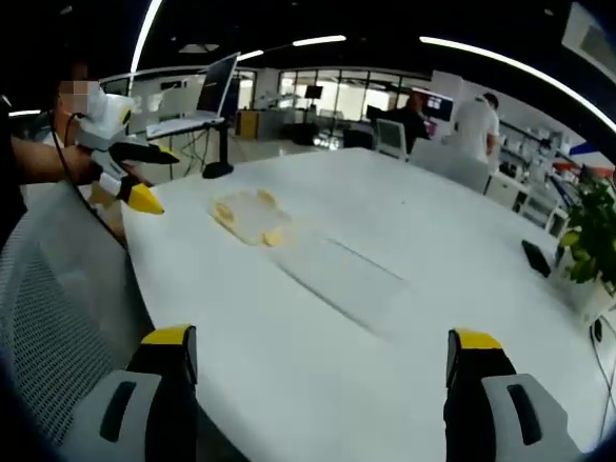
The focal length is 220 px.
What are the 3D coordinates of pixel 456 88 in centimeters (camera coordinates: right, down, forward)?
(389.9, -383.5, 405.4)

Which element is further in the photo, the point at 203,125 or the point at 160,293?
the point at 203,125

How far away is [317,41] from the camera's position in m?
4.061

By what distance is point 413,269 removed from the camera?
318 mm

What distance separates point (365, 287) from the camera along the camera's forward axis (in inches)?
11.05

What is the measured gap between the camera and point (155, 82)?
4.171 m

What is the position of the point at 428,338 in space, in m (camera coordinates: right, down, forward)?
(0.139, 0.126, 0.212)

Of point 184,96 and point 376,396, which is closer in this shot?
point 376,396

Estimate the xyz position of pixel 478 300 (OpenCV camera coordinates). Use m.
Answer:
(0.266, 0.109, 0.262)

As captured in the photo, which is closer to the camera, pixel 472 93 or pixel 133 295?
pixel 133 295

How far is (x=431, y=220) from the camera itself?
481 millimetres

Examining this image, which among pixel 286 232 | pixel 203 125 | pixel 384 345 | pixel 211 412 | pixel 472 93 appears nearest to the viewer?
pixel 211 412

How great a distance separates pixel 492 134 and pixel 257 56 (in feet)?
21.153

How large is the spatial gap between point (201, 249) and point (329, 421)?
28.2 centimetres

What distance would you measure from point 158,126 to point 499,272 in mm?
1112

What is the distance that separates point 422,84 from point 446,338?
22.328ft

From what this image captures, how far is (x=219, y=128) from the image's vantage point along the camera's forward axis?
805 mm

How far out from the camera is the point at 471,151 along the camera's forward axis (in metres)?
1.790

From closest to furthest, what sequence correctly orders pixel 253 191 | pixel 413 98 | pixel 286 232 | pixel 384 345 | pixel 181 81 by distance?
1. pixel 384 345
2. pixel 286 232
3. pixel 253 191
4. pixel 413 98
5. pixel 181 81

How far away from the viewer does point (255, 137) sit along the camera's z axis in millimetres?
4853

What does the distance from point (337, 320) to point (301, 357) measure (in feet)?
0.204

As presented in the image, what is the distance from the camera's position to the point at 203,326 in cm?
20.5

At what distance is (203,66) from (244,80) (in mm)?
1433
